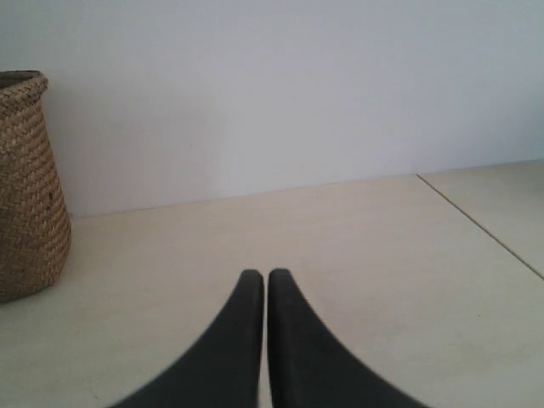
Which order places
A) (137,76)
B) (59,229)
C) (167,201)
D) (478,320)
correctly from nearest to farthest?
(478,320) < (59,229) < (137,76) < (167,201)

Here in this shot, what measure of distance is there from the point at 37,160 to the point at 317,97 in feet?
1.271

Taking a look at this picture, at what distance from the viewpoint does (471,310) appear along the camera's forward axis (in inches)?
16.82

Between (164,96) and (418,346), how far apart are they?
0.456 m

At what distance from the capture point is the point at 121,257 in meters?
0.564

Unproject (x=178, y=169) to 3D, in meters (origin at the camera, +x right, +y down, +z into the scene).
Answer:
(-0.145, -0.024, 0.663)

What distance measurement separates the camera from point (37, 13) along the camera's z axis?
0.537 metres

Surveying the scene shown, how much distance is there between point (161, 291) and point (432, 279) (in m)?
0.311

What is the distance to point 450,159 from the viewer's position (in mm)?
727

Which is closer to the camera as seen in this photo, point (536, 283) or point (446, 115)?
point (536, 283)

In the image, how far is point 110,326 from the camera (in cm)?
44.9

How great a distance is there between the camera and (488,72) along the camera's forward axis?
66.4cm

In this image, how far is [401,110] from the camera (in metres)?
0.672

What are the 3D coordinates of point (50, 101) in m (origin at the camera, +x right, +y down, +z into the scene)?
(-0.306, -0.116, 0.589)

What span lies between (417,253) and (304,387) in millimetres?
493

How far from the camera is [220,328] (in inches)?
3.29

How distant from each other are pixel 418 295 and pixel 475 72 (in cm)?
39.4

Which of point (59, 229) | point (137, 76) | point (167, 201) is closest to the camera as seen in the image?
point (59, 229)

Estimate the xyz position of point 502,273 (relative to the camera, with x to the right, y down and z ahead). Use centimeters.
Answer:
(26.1, 9.9, 47.5)

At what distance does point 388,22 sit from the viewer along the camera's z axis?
605 millimetres

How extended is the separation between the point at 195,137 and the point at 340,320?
1.159ft

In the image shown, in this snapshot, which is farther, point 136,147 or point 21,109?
point 136,147
